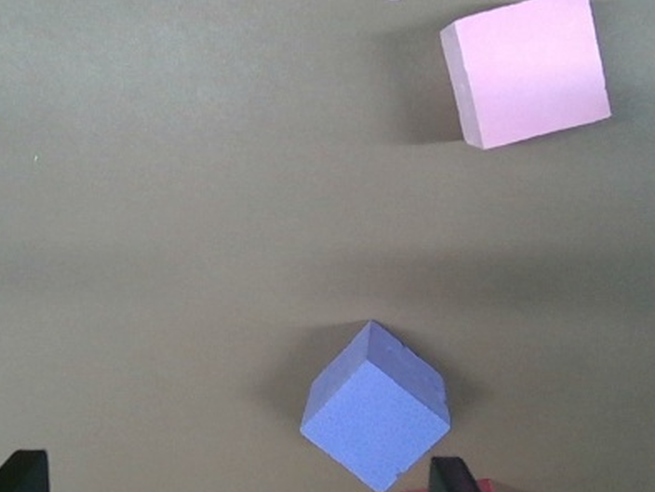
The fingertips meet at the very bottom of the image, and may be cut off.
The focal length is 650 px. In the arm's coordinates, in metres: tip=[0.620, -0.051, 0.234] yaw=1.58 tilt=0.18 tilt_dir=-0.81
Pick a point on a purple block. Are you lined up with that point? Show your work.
Purple block: pixel (377, 412)
Where the gripper would land: (314, 265)
Error right in the picture ~ 0.037 m
Error up in the picture ~ -0.067 m
Picture right, in the arm's axes = (cos(yaw), sin(yaw)) = (cos(1.58), sin(1.58)) = (-0.009, 1.000)
Picture up, in the arm's axes = (-sin(yaw), cos(yaw)) = (-1.000, -0.009)
Move = error right * picture right + error up * picture up = 0.037 * (-0.009, 1.000) + (-0.067) * (-1.000, -0.009) = (0.067, 0.038) m
New position = tip + move = (0.620, -0.051) + (0.067, 0.038) = (0.687, -0.013) m
Length of the move = sqrt(0.067**2 + 0.038**2) = 0.077 m
Lined up (within 0.02 m)? 0.077 >= 0.02, so no
